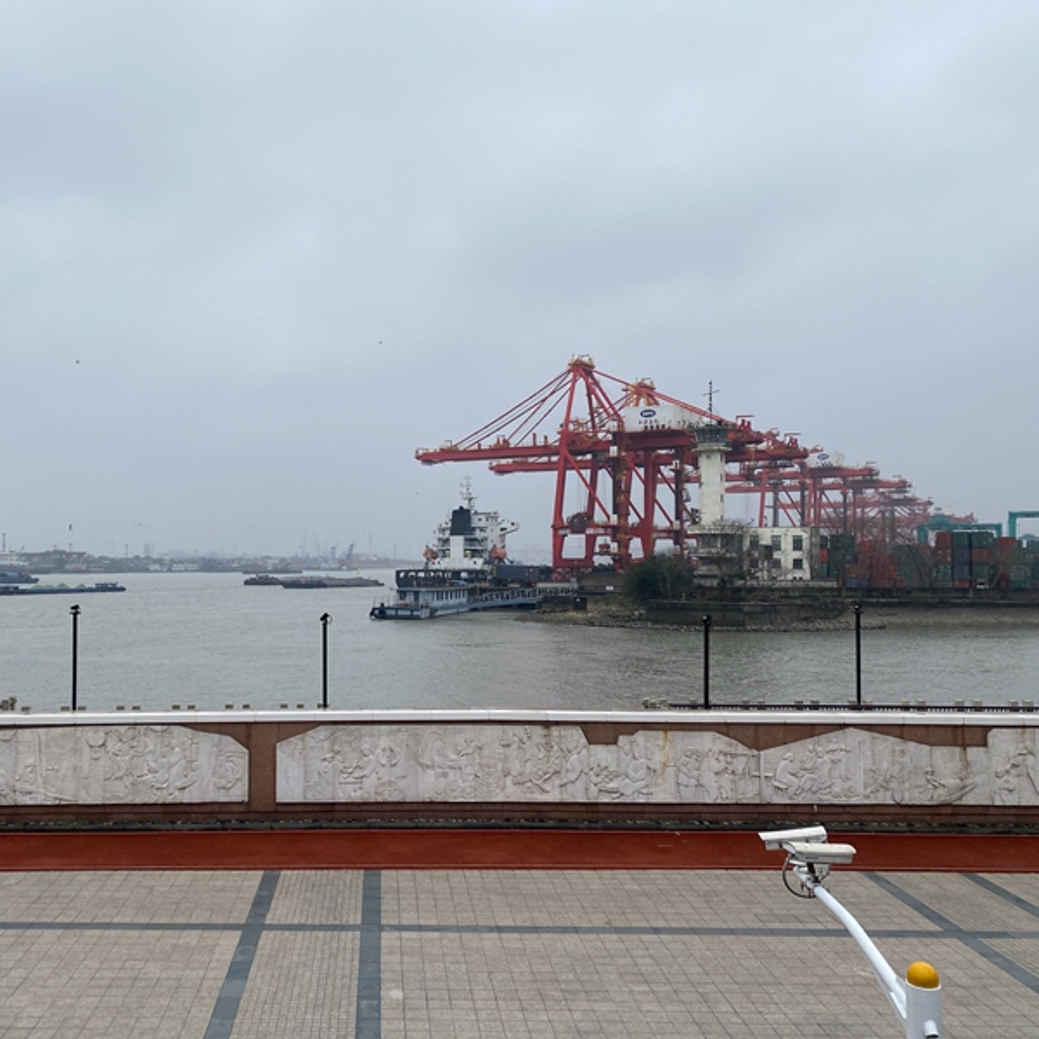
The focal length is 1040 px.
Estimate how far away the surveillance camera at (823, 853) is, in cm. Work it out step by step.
Edge pixels: (784, 850), (855, 854)
Physical size: about 38.2 cm
Apparent size = sqrt((855 - 784)^2 + (854 - 850)^2) = 71 px
Distance from the camera = focal length * physical size / apparent size = 1040 * 38.2 / 71 = 559.5 cm
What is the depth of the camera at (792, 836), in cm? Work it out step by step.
Edge pixels: (761, 841), (827, 833)
Physical size: about 37.7 cm
Apparent size = sqrt((827 - 761)^2 + (841 - 833)^2) = 66 px
Distance from the camera = focal length * physical size / apparent size = 1040 * 37.7 / 66 = 594.1 cm
